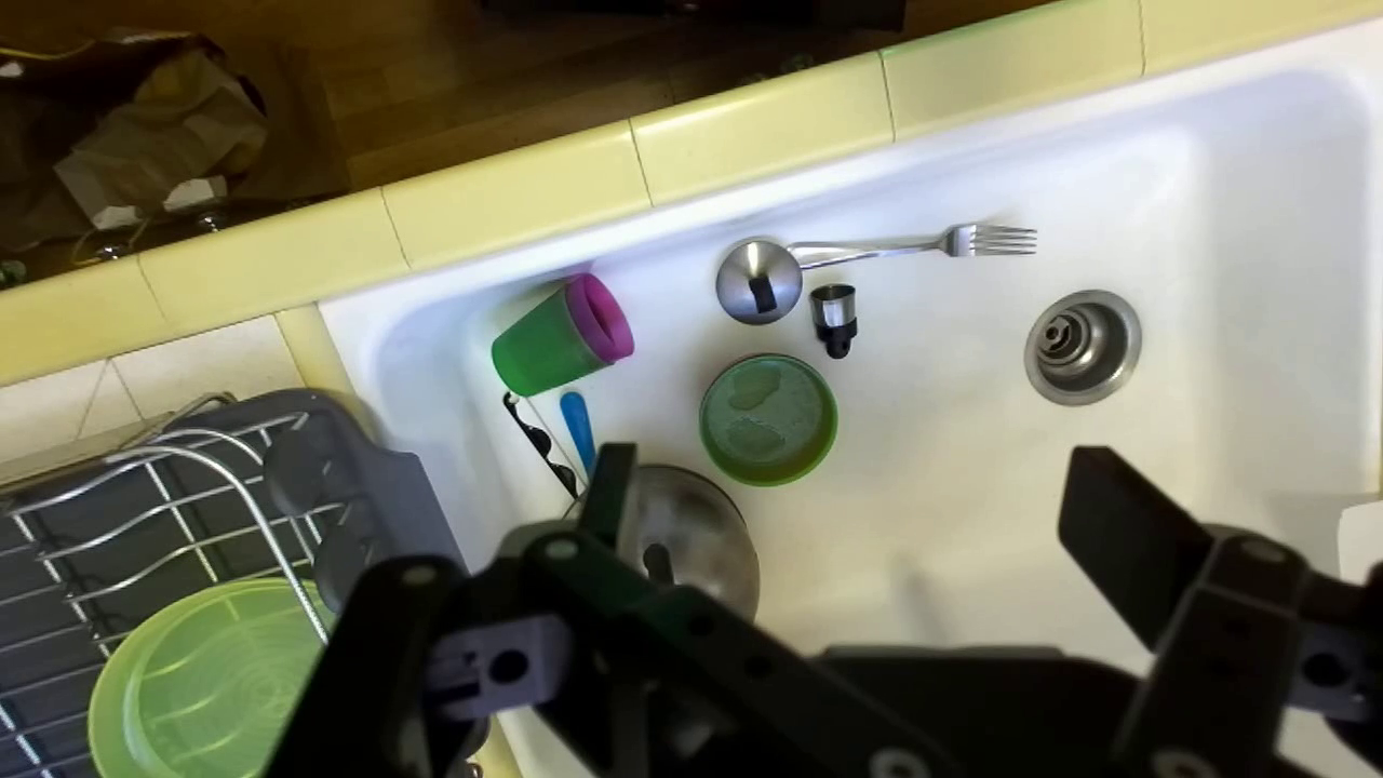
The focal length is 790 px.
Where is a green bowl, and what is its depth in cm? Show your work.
Pixel: (765, 403)
Edges: (700, 420), (836, 420)
Size in the image = 836 - 700 = 136 px
Physical size ≈ 11.8 cm
Distance = focal length × physical size / size in the image = 790 × 11.8 / 136 = 68.5 cm
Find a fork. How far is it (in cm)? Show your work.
Pixel: (972, 239)
Edges: (792, 253), (1035, 236)
Size in the image = √((1035 - 792)² + (253 - 236)²) = 244 px
Physical size ≈ 20.7 cm
Distance = focal length × physical size / size in the image = 790 × 20.7 / 244 = 67.0 cm
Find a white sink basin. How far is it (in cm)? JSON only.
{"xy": [1189, 179], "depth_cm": 67.0}
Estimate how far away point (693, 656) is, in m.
0.086
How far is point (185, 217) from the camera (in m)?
1.014
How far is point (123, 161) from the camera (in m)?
1.004
